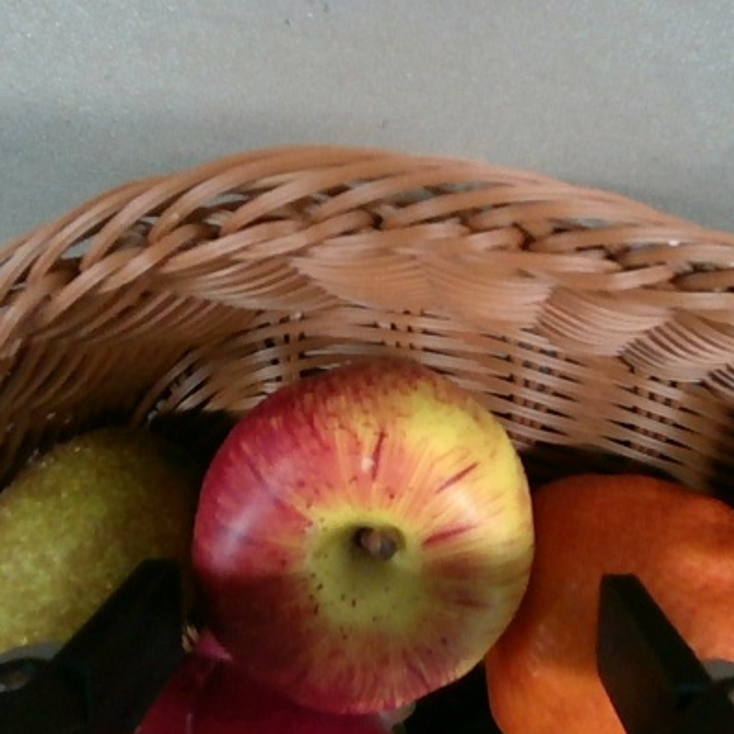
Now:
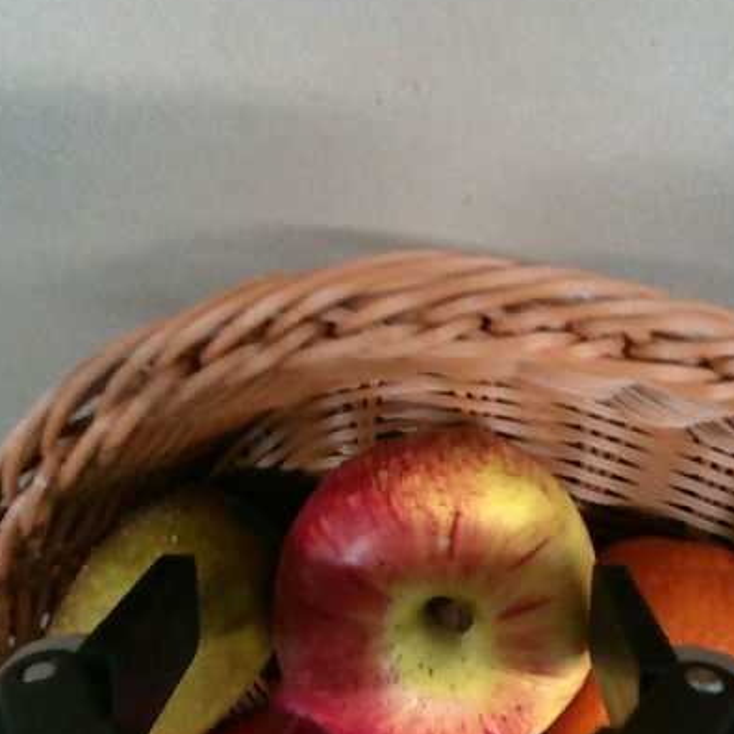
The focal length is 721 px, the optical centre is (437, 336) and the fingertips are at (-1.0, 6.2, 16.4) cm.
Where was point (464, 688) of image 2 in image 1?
[387, 619]
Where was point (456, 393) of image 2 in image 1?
[380, 325]
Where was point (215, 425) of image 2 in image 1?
[122, 356]
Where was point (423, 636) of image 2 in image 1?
[346, 565]
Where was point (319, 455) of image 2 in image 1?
[244, 394]
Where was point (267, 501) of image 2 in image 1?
[194, 441]
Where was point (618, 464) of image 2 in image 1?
[553, 397]
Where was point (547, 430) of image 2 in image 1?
[477, 363]
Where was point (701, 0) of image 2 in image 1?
out of view
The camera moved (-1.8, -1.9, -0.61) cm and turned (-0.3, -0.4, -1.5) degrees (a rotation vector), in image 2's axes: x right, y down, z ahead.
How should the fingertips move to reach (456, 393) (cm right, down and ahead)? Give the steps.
Same point in image 1: (380, 325)
Lens distortion: small
Corrected for the turn = (380, 325) rotated by (0.3, 0.4, 1.5) degrees = (385, 320)
Shift in y = 320 - 393 = -73 px
Pixels from centre = 320 - 336 = -16 px
Depth = (focal length · move down - pixels from centre · move ahead) / shift = (721 · (-1.9) - (-16) · (-0.61)) / (-73) = (-1369.9 - 9.76) / (-73) = -1379.66 / (-73) = 18.9 cm
Right of the camera = (x - centre x) · depth / focal length = (456 - 437) · 18.9 / 721 = 0.5 cm
Down from the camera = (y - centre y) · depth / focal length = (393 - 336) · 18.9 / 721 = 1.5 cm
From the fingertips = (right, down, depth) - fingertips = (0.5, 1.5, 18.9) - (-1.0, 6.2, 16.4) = (1.5, -4.7, 2.5) cm
Between the fingers? no
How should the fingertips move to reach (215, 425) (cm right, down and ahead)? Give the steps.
Same point in image 1: (122, 356)
Lens distortion: small
Corrected for the turn = (122, 356) rotated by (0.3, 0.4, 1.5) degrees = (128, 344)
Shift in x = 128 - 215 = -87 px
Pixels from centre = 128 - 437 = -309 px
Depth = (focal length · move right - pixels from centre · move ahead) / shift = (721 · (-1.8) - (-309) · (-0.61)) / (-87) = (-1297.8 - 188.49) / (-87) = -1486.29 / (-87) = 17.1 cm
Right of the camera = (x - centre x) · depth / focal length = (215 - 437) · 17.1 / 721 = -5.3 cm
Down from the camera = (y - centre y) · depth / focal length = (425 - 336) · 17.1 / 721 = 2.1 cm
From the fingertips = (right, down, depth) - fingertips = (-5.3, 2.1, 17.1) - (-1.0, 6.2, 16.4) = (-4.3, -4.1, 0.7) cm
Between the fingers? no
